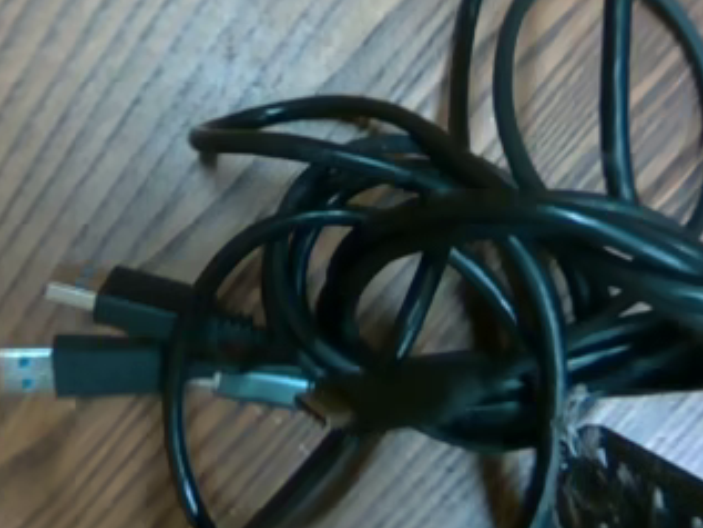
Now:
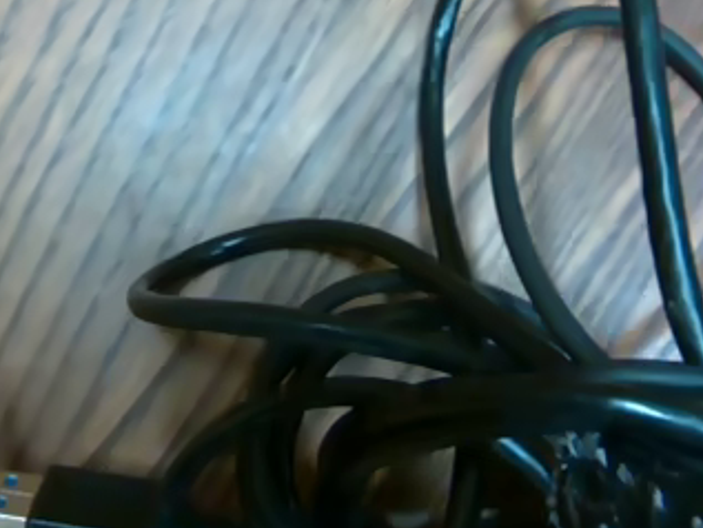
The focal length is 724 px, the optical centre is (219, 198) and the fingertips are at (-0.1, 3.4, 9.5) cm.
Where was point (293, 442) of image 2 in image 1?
[308, 256]
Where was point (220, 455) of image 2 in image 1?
[250, 254]
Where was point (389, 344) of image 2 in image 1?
[388, 172]
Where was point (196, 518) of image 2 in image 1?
[221, 313]
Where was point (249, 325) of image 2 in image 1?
[286, 150]
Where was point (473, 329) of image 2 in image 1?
[457, 176]
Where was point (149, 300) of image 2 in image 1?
[210, 133]
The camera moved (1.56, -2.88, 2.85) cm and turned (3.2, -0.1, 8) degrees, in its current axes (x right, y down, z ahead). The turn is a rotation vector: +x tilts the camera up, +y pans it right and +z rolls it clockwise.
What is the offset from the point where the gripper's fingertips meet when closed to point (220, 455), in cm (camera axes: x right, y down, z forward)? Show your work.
In image 1: (250, 254)
Lens distortion: small
With the camera's turn undone = (250, 254) rotated by (-3.2, 0.1, -8) degrees = (262, 290)
Shift in y = 290 - 455 = -165 px
Pixels from centre = 290 - 198 = 92 px
Depth = (focal length * move down - pixels from centre * move ahead) / shift = (724 * (-2.88) - 92 * 2.85) / (-165) = (-2085.12 - 262.2) / (-165) = -2347.32 / (-165) = 14.2 cm
Right of the camera = (x - centre x) * depth / focal length = (220 - 219) * 14.2 / 724 = 0.0 cm
Down from the camera = (y - centre y) * depth / focal length = (455 - 198) * 14.2 / 724 = 5.0 cm
Offset = (right, down, depth) - fingertips = (0.0, 5.0, 14.2) - (-0.1, 3.4, 9.5) = (0.1, 1.6, 4.7) cm
Would the fingertips close on that exact spot? no
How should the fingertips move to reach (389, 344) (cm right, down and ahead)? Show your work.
In image 1: (388, 172)
Lens distortion: small
With the camera's turn undone = (388, 172) rotated by (-3.2, 0.1, -8) degrees = (387, 189)
Shift in y = 189 - 344 = -155 px
Pixels from centre = 189 - 198 = -9 px
Depth = (focal length * move down - pixels from centre * move ahead) / shift = (724 * (-2.88) - (-9) * 2.85) / (-155) = (-2085.12 - (-25.65)) / (-155) = -2059.47 / (-155) = 13.3 cm
Right of the camera = (x - centre x) * depth / focal length = (389 - 219) * 13.3 / 724 = 3.1 cm
Down from the camera = (y - centre y) * depth / focal length = (344 - 198) * 13.3 / 724 = 2.7 cm
Offset = (right, down, depth) - fingertips = (3.1, 2.7, 13.3) - (-0.1, 3.4, 9.5) = (3.2, -0.7, 3.8) cm
Would the fingertips close on that exact spot? no
